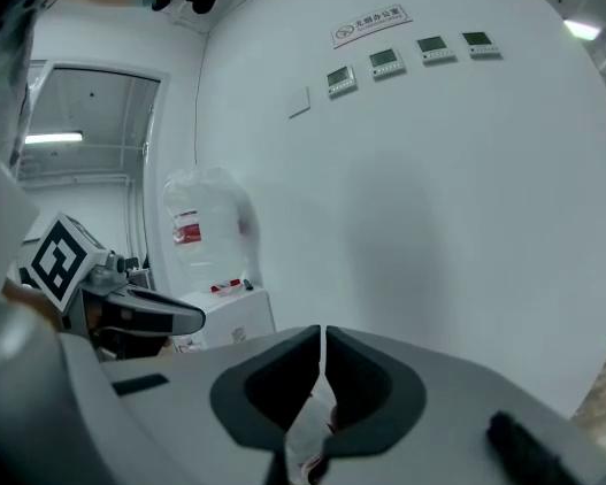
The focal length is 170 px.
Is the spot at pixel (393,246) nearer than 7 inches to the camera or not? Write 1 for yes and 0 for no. 0
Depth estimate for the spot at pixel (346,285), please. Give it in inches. 19
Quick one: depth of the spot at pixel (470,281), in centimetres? 28
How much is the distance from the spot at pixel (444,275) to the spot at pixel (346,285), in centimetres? 26
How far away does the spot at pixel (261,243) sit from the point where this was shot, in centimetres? 68
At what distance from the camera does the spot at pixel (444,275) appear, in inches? 13
